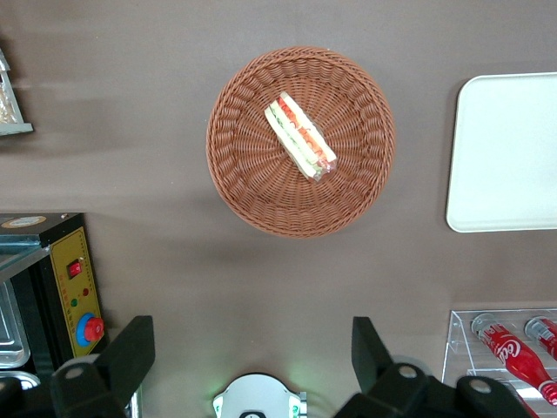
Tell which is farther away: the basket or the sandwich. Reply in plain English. In this photo, of the basket and the sandwich, the more distant one is the basket.
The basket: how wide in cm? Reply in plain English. The width across the basket works out to 28.9 centimeters.
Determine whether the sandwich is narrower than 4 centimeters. no
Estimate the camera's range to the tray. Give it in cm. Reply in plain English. The tray has a depth from the camera of 57.6 centimeters.
